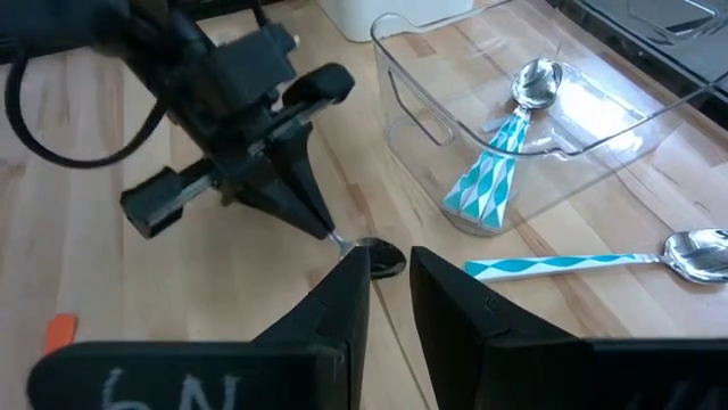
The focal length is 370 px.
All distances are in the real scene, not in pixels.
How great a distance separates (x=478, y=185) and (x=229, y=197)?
0.626 ft

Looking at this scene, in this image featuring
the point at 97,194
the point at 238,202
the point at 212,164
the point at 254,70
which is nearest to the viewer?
the point at 254,70

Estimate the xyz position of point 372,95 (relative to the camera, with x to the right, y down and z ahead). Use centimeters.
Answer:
(1.1, -11.3, 39.3)

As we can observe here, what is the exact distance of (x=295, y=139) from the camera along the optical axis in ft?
0.845

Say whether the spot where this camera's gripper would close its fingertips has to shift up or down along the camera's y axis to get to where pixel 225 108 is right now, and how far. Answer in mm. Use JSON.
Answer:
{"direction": "up", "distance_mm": 70}

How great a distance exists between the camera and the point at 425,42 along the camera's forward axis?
17.55 inches

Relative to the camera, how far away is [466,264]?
0.266 m

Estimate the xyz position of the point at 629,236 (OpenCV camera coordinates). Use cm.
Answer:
(20.7, 2.7, 28.3)

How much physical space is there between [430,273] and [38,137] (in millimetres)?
460

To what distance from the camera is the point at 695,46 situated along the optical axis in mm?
395

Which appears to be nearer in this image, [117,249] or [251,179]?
[251,179]

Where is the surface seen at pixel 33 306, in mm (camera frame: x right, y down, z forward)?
(-241, 77, 269)

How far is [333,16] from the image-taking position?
1.540 feet

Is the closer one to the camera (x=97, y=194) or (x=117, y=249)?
(x=117, y=249)

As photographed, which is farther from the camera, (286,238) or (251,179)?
(286,238)

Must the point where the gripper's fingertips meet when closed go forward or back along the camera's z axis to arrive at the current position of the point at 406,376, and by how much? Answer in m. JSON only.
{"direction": "forward", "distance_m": 0.124}

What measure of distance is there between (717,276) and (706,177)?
4.32 inches

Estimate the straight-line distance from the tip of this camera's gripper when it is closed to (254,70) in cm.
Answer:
14.7

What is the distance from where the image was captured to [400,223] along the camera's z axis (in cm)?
29.9

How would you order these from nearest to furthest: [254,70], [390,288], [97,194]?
[254,70], [390,288], [97,194]

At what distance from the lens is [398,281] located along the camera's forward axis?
0.887ft

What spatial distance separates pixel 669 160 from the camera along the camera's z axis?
32.4 cm

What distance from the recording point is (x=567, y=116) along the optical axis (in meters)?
0.361

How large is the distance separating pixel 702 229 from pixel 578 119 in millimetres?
142

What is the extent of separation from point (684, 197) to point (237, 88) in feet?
1.153

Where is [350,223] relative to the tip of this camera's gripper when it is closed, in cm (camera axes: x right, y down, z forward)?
(-1.9, -0.1, 19.2)

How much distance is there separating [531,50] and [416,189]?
248mm
